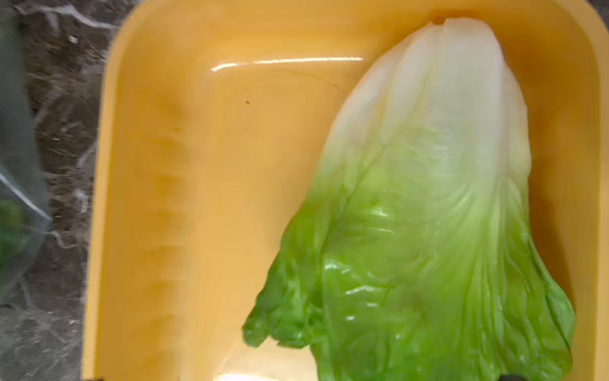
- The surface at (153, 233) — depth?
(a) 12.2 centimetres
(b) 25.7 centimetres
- b
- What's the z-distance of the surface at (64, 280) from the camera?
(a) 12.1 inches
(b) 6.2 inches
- a
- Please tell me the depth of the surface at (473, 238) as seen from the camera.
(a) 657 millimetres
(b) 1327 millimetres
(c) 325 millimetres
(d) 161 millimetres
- d
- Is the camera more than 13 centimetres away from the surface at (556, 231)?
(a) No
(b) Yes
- b
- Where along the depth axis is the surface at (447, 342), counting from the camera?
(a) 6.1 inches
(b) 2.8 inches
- a
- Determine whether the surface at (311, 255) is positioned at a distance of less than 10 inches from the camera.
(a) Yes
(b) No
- a
